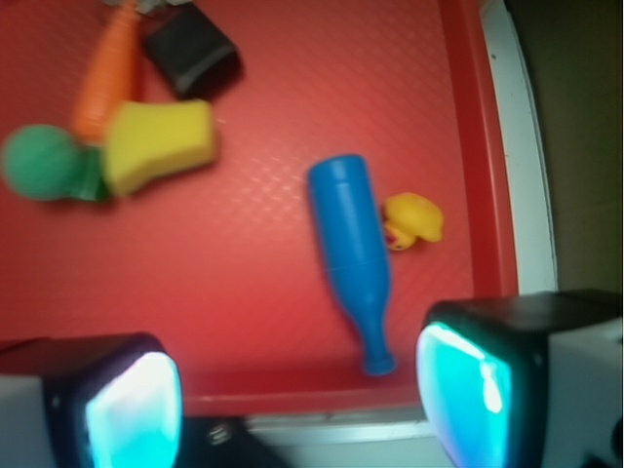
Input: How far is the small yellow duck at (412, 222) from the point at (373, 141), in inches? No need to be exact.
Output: Somewhere around 2 inches.
